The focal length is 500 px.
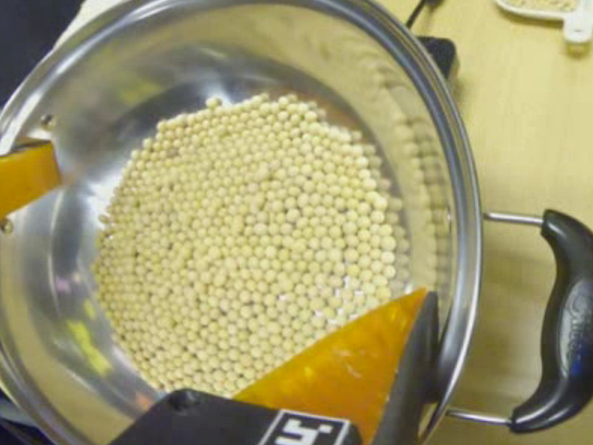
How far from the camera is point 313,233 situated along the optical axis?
22.2 cm

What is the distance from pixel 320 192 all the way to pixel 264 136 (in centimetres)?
4.8

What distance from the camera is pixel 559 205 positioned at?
261 millimetres

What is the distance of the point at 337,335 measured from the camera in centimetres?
12.9

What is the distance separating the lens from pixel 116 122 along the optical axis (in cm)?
27.2

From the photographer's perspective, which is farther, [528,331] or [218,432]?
[528,331]

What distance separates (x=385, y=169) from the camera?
206 millimetres

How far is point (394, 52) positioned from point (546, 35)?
0.237 metres

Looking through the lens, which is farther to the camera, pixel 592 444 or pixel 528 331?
pixel 528 331

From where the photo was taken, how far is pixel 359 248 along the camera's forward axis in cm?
20.9

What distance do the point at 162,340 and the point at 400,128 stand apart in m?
0.165

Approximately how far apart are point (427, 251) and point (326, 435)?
11.2 cm

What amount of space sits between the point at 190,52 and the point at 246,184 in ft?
0.273

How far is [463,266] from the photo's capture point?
12.5cm

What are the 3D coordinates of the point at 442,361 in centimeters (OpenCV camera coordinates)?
(3.5, 4.3, 12.2)

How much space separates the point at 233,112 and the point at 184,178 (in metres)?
0.048

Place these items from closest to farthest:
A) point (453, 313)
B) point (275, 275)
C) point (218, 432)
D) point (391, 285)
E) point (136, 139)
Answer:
point (218, 432) → point (453, 313) → point (391, 285) → point (275, 275) → point (136, 139)

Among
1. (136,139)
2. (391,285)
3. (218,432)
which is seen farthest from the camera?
(136,139)

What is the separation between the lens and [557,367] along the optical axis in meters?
0.110

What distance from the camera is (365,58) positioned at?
6.99 inches

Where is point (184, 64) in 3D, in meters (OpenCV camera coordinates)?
(-0.066, -0.089, 0.250)

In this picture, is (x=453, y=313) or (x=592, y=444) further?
(x=592, y=444)

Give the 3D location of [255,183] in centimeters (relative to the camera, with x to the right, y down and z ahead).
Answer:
(-2.0, -2.1, 24.3)
